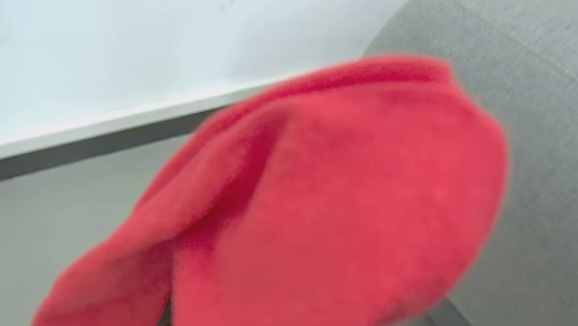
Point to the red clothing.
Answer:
(290,241)

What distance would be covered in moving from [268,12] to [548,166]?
41.9cm

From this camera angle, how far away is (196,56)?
0.635 metres

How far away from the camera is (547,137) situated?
0.382 meters

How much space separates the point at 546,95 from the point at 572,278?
0.466 feet

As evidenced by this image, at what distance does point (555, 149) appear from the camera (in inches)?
14.89

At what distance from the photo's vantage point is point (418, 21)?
47.3 cm

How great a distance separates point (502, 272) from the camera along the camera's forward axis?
1.360 ft

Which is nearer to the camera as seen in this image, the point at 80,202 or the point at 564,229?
the point at 564,229

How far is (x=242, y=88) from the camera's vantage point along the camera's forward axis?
0.710m

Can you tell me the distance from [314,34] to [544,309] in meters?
0.503

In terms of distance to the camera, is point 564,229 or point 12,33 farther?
point 12,33

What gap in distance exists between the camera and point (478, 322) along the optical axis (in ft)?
1.468

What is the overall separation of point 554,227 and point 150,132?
0.510 metres

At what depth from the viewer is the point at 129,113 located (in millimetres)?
617

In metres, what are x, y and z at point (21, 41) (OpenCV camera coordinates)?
(-0.292, -0.136, 0.477)

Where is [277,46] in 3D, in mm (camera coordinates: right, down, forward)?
(-20, -173, 712)

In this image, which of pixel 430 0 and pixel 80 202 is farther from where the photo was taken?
pixel 80 202
